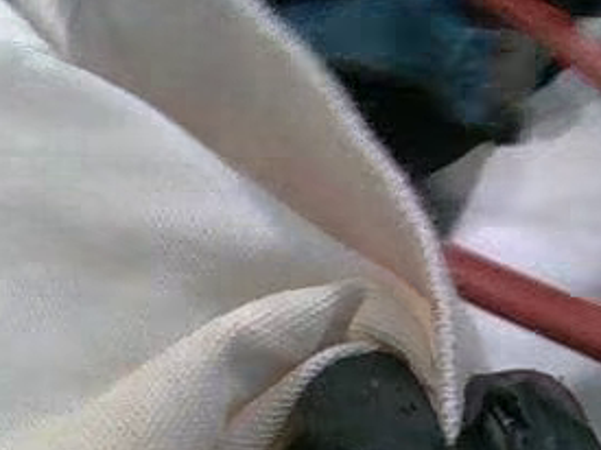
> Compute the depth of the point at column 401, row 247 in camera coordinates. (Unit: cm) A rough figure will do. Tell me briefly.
From the lens, the point at column 401, row 247 is about 9 cm away.
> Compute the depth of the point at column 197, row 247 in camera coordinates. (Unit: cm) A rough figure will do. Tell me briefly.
From the lens, the point at column 197, row 247 is about 11 cm away.
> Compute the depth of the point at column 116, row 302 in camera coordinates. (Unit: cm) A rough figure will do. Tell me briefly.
From the lens, the point at column 116, row 302 is about 11 cm away.
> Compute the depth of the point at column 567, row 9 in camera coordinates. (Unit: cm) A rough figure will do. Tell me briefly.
From the lens, the point at column 567, row 9 is about 18 cm away.
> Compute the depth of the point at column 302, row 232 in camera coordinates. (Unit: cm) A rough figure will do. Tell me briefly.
From the lens, the point at column 302, row 232 is about 10 cm away.
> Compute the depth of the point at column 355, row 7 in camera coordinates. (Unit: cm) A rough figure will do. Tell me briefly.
From the lens, the point at column 355, row 7 is about 30 cm away.
